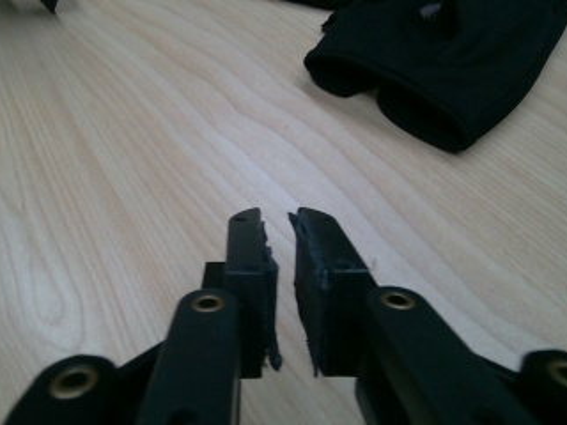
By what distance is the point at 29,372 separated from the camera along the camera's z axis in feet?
0.396

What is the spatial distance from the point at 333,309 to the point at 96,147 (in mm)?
146

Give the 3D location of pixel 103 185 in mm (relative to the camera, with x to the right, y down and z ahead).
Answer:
(-79, -12, 162)

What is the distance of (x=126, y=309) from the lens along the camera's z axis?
0.133m

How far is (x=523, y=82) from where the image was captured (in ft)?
0.621

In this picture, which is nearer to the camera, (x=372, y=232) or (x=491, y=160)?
(x=372, y=232)

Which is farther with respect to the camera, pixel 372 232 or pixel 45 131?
pixel 45 131

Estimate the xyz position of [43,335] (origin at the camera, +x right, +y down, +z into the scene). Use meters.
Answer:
(-0.084, 0.043, 0.127)

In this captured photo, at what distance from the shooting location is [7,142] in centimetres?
17.3

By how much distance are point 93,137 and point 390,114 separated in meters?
0.142

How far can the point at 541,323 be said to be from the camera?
13.9cm

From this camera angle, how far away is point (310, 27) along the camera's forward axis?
22.6 centimetres

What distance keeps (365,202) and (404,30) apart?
0.094 meters

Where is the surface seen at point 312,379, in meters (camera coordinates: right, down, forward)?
(0.009, 0.054, 0.125)

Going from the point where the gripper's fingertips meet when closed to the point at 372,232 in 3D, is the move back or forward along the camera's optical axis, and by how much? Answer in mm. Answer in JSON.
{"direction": "forward", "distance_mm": 41}

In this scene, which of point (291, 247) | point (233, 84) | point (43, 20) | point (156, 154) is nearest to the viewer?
point (291, 247)

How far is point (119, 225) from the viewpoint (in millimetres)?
151

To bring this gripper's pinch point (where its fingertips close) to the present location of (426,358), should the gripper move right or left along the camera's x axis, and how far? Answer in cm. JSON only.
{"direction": "right", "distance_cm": 2.3}

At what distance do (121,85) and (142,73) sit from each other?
0.045 ft

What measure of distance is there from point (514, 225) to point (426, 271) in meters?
0.043

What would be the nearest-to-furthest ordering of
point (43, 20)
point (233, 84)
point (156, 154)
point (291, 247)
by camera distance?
point (291, 247) → point (156, 154) → point (233, 84) → point (43, 20)

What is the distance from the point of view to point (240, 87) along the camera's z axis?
0.197m

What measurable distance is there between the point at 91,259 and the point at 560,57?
0.250 metres

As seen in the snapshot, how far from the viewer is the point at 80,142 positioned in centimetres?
17.4

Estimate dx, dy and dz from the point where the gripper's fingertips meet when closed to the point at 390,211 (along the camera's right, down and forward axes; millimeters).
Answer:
(45, -7, 47)

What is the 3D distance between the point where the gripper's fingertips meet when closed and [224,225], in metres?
0.046

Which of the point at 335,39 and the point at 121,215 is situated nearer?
the point at 121,215
